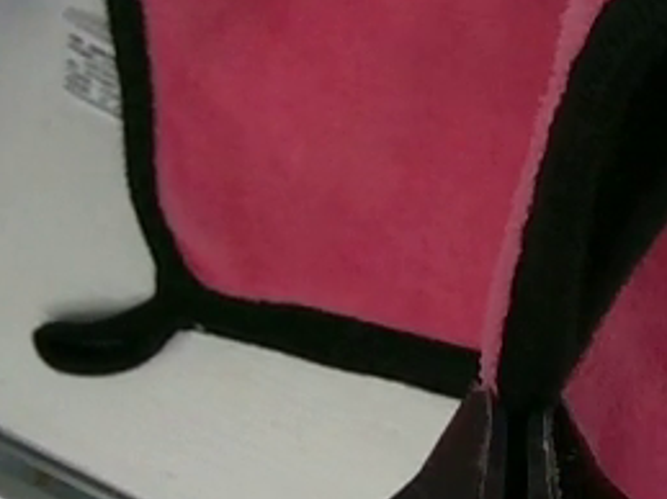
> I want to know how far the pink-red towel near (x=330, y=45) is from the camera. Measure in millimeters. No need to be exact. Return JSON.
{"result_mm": 234}
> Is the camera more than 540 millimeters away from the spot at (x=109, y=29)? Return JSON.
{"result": false}
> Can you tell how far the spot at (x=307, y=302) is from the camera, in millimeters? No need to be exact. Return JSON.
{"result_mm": 268}
